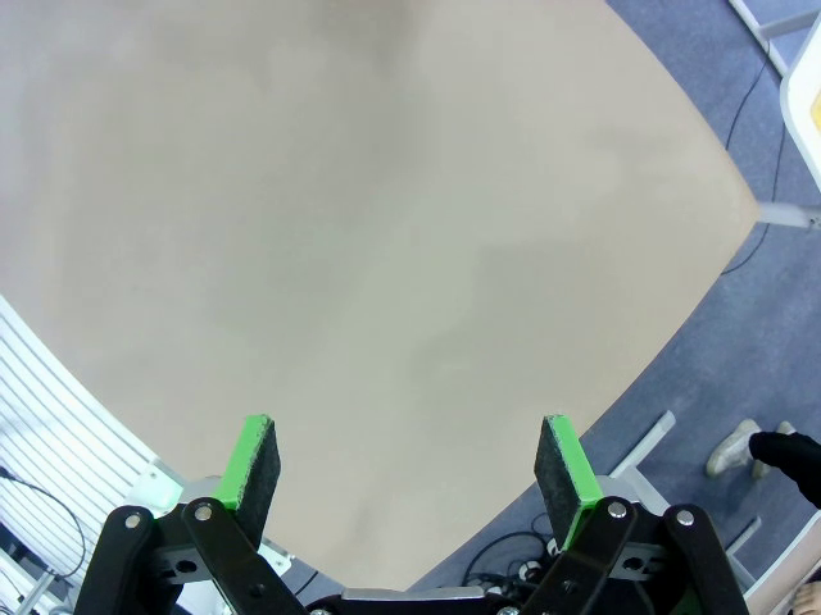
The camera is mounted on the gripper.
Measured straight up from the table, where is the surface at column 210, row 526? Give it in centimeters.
30.0 centimeters.
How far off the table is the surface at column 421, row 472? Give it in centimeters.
0.0 centimeters.
